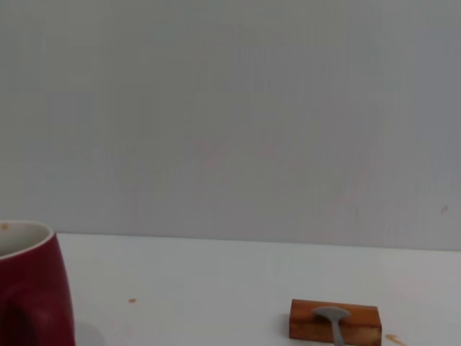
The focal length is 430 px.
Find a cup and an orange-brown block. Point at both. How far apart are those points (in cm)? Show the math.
Cup: pixel (36, 304), depth ~ 21.1 cm
Orange-brown block: pixel (361, 328), depth ~ 29.9 cm
Difference across the image ~ 18.6 cm
Depth difference = 29.9 - 21.1 = 8.8 cm
Straight-line distance = sqrt(difference across the image**2 + depth difference**2) = sqrt(18.6**2 + 8.8**2) = 20.6 cm
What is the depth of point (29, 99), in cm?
50.2
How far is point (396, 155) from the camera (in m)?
0.463
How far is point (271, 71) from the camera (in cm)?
45.8
